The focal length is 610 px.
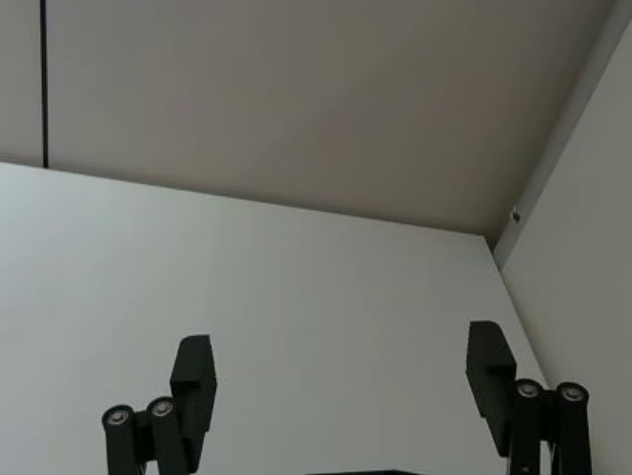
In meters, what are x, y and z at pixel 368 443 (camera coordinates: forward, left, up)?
(0.397, -0.034, -0.130)

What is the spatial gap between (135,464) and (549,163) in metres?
0.45

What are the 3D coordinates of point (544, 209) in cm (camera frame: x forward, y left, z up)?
(50.6, -19.1, 2.4)

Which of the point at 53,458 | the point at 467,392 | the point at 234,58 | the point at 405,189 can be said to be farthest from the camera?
the point at 405,189

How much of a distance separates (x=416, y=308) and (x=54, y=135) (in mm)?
341

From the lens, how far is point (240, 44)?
47.5 centimetres

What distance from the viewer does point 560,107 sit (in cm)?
51.4

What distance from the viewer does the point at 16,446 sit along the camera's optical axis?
347mm

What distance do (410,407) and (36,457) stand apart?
23.3 centimetres

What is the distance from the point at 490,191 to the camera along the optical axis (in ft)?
1.88

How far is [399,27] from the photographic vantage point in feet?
1.53

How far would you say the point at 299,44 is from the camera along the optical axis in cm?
47.6

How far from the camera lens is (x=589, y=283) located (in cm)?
44.0

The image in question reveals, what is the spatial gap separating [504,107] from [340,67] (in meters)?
0.15

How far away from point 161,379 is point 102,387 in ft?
0.12

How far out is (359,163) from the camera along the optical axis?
54.9cm

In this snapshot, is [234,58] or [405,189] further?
[405,189]

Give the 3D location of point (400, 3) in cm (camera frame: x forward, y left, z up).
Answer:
(45.6, -6.6, 18.0)

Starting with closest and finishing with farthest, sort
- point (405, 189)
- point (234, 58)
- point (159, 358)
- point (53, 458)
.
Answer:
1. point (53, 458)
2. point (159, 358)
3. point (234, 58)
4. point (405, 189)

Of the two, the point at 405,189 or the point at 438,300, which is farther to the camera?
the point at 405,189

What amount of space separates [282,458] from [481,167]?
31.7 cm

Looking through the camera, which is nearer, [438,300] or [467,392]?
[467,392]

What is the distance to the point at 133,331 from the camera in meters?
0.42
